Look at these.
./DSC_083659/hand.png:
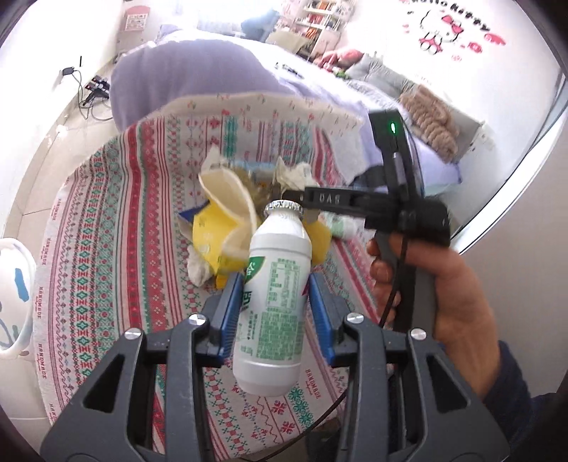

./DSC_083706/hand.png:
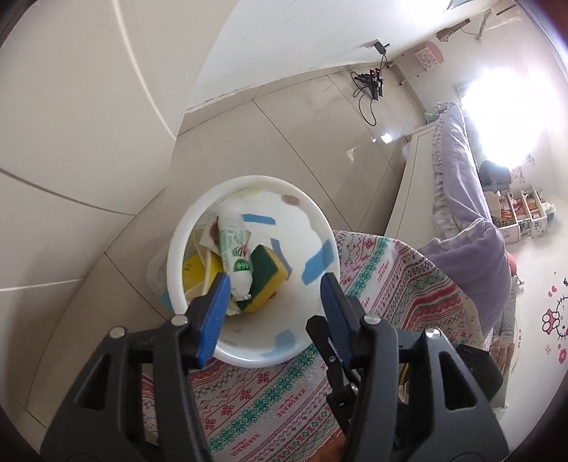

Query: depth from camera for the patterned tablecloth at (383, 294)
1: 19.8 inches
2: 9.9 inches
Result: 2
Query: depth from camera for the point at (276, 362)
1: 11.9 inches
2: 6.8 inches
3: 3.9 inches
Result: 2
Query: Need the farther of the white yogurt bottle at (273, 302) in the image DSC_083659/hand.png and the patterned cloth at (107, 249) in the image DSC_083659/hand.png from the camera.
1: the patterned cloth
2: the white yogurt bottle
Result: 1
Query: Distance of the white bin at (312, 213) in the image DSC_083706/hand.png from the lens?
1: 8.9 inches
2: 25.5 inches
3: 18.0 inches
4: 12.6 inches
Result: 1
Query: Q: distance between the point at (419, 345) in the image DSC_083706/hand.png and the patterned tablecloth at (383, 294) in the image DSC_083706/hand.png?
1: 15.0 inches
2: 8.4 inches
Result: 2
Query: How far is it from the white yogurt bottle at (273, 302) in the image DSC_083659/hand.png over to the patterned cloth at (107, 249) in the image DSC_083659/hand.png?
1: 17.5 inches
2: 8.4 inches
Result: 2
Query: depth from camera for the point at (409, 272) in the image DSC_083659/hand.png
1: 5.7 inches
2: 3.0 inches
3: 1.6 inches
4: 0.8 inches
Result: 1
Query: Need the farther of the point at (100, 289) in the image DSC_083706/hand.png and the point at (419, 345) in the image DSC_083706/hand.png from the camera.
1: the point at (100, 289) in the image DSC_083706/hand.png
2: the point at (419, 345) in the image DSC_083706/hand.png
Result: 1
